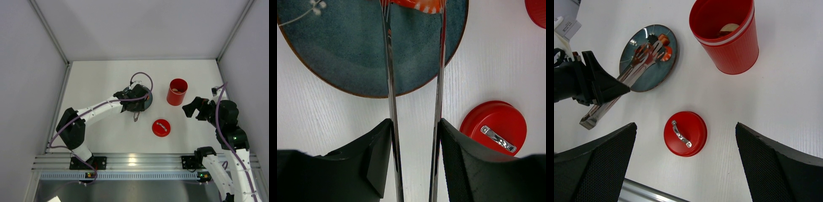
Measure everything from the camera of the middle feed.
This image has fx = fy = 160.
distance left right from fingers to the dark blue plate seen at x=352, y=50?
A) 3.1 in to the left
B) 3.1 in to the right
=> A
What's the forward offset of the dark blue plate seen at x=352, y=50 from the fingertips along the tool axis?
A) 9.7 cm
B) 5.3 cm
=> A
